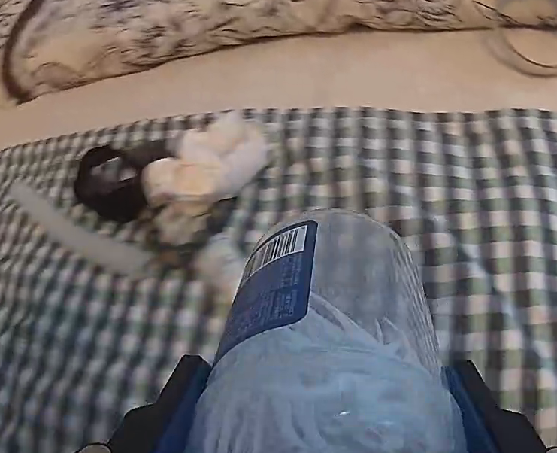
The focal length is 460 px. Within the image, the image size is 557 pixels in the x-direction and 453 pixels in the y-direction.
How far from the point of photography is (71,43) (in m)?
0.468

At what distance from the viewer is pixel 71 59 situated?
475 mm

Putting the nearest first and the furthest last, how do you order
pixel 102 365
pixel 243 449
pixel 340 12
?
1. pixel 243 449
2. pixel 102 365
3. pixel 340 12

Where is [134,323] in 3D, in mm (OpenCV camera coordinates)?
(-91, 59, 277)

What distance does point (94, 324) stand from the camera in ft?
0.932

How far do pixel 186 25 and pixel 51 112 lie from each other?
19.8 cm

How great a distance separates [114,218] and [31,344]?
4.41 inches

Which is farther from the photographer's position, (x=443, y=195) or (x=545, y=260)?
(x=443, y=195)

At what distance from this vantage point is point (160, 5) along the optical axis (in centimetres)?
42.9

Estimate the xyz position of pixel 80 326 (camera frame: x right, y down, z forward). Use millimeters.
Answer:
(-133, 65, 285)

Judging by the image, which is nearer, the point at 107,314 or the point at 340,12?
the point at 107,314

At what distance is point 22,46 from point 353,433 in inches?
24.20

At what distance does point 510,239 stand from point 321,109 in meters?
0.171

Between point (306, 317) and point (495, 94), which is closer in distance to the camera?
point (306, 317)

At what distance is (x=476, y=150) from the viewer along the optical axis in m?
0.288

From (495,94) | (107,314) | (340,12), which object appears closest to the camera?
(107,314)

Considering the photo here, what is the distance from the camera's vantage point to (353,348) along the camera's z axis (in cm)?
8.5

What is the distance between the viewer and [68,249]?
0.332 meters

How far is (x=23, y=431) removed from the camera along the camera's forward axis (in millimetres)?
244

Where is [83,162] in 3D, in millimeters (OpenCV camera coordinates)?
(-144, -47, 321)

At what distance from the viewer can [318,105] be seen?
1.182 ft

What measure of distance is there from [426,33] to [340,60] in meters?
0.086

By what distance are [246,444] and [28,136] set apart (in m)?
0.502
